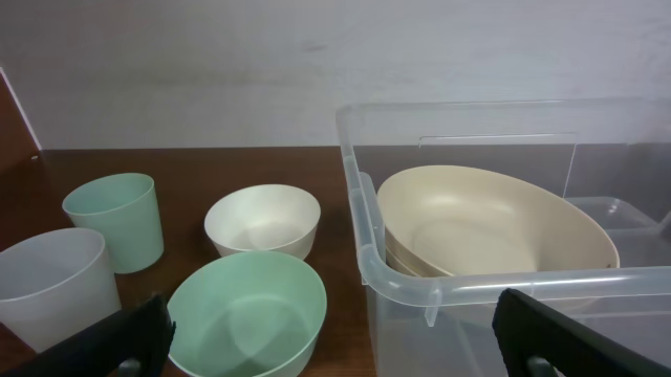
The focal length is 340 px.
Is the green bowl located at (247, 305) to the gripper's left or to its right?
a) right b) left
b
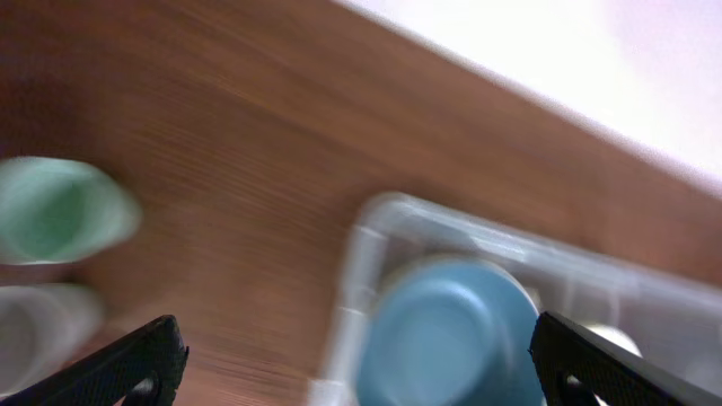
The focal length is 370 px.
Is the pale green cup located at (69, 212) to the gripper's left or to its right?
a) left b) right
a
